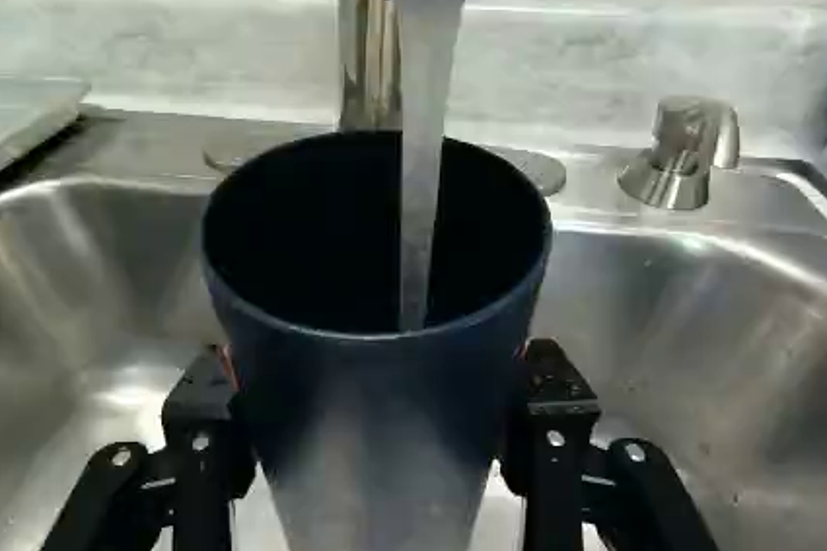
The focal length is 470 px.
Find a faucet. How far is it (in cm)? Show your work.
Pixel: (695, 127)
Endpoints: (657, 206), (715, 102)
Size in pixels = √((715 − 657)² + (206 − 102)²) = 119 px
Physical size ≈ 6.9 cm
Depth = focal length × physical size ÷ size in pixels = 470 × 6.9 ÷ 119 = 27.3 cm
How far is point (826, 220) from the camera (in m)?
0.286
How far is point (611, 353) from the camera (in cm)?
33.2
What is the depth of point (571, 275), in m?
0.307
